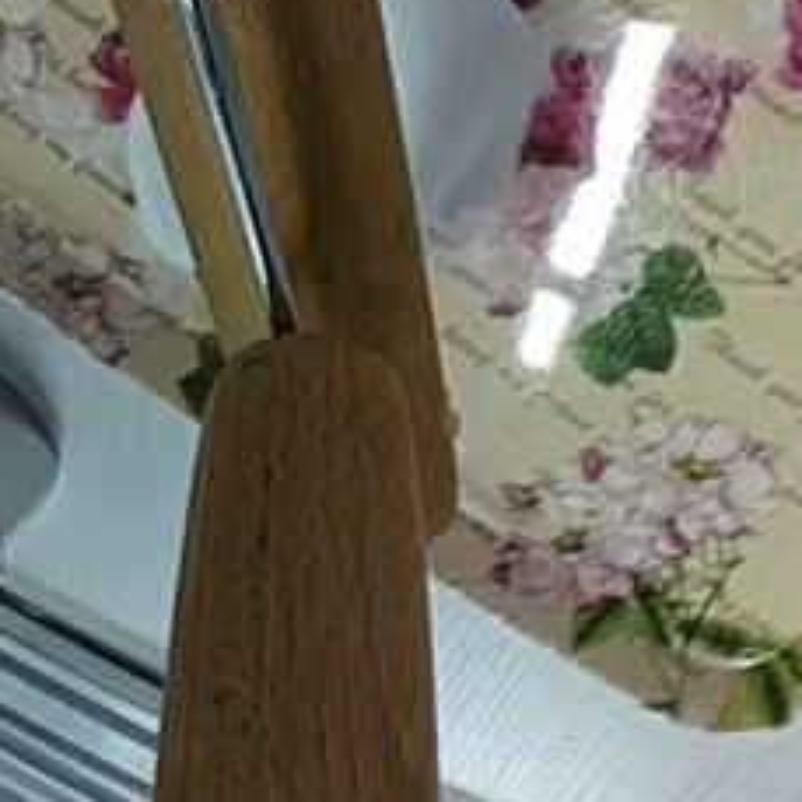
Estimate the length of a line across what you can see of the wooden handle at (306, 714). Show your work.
Physical size ≈ 2.2 cm
Endpoints: (166, 714), (432, 714)
Size in the image = 432 - 166 = 266 px
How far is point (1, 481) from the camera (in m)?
0.310
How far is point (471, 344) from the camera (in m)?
0.260
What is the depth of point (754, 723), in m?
0.267
